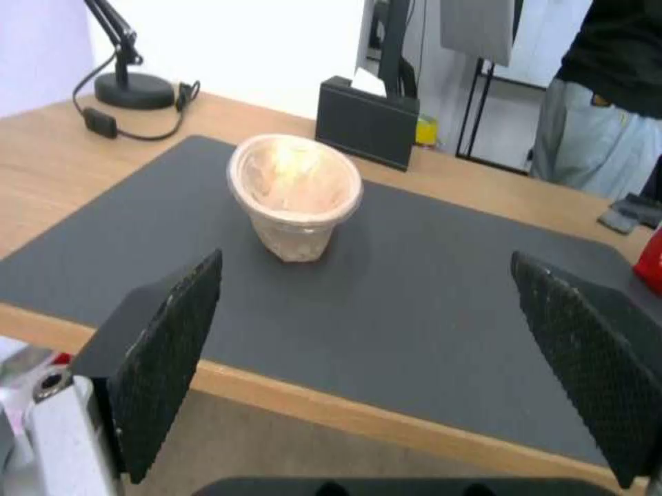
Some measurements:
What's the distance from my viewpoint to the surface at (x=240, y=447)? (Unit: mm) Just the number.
1049

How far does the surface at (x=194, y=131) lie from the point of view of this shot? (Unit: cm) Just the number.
62.9

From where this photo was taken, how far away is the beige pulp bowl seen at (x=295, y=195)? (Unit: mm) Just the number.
440

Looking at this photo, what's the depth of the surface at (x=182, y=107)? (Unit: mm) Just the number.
690

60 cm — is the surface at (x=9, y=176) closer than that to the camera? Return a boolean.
true

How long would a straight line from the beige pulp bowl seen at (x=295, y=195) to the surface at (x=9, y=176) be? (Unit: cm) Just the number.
34.1

